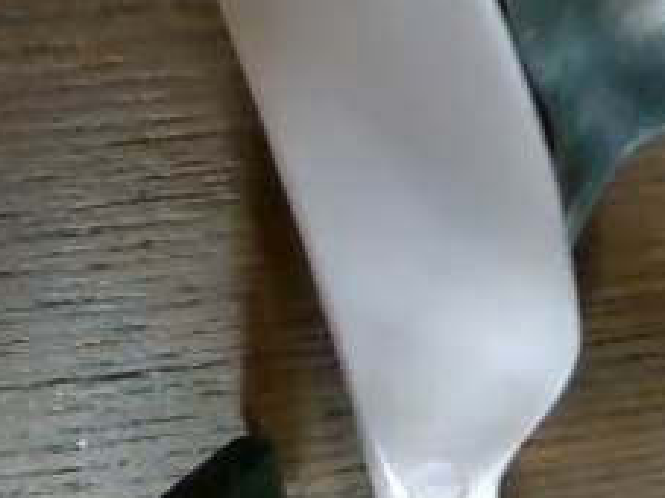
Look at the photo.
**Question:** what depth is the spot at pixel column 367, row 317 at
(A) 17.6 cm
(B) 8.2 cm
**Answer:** (B)

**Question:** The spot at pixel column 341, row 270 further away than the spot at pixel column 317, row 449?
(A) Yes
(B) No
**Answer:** (B)

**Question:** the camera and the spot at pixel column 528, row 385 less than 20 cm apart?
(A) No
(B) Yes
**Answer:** (B)

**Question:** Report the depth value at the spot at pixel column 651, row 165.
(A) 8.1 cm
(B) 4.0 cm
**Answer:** (A)

